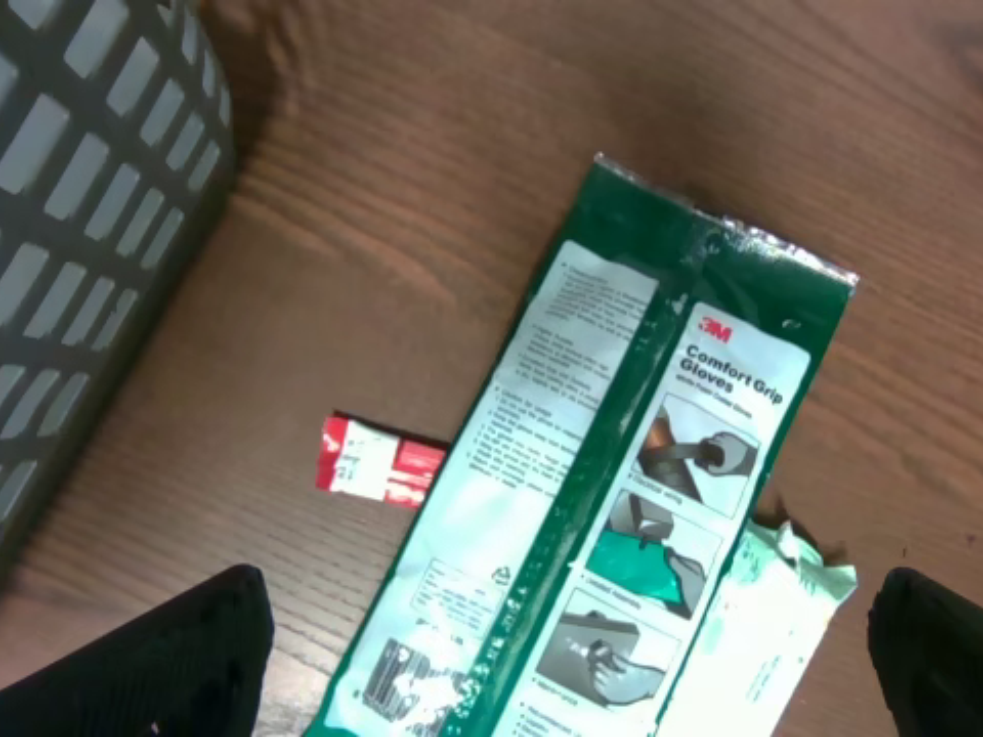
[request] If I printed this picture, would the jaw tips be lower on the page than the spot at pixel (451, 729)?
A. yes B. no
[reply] B. no
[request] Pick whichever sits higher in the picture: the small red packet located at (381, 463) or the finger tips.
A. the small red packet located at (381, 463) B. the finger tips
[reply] A. the small red packet located at (381, 463)
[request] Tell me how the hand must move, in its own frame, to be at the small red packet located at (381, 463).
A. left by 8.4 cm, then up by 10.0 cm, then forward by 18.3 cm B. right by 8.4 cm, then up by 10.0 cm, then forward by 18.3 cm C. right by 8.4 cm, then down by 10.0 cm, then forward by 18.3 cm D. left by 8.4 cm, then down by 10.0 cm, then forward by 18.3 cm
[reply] D. left by 8.4 cm, then down by 10.0 cm, then forward by 18.3 cm
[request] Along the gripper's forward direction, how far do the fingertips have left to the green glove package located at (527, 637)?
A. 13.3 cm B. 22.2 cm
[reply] A. 13.3 cm
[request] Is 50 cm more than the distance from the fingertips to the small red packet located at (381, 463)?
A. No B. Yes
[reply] B. Yes
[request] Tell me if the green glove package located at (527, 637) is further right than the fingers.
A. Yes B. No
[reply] B. No
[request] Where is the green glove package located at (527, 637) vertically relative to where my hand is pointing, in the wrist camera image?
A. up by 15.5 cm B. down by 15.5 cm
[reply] B. down by 15.5 cm
